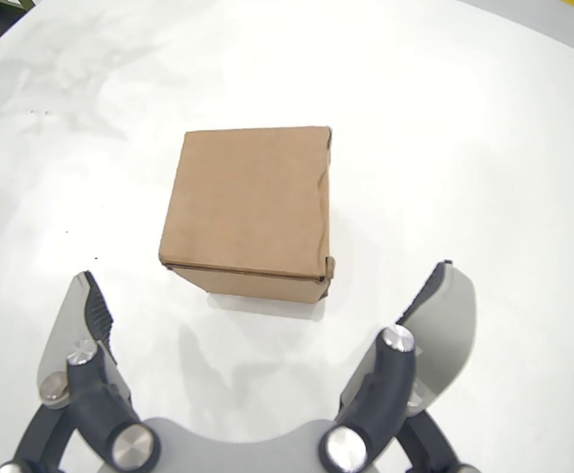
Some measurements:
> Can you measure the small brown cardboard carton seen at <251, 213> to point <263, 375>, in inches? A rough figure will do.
5 inches
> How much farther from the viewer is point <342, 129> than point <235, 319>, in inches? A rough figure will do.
2 inches
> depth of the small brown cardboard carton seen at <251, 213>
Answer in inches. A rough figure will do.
6 inches
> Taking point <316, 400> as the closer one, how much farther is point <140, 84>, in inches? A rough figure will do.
4 inches
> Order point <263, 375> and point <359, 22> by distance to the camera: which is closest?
point <263, 375>
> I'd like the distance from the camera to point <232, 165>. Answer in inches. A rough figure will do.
6 inches
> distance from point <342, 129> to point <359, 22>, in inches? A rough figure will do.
5 inches
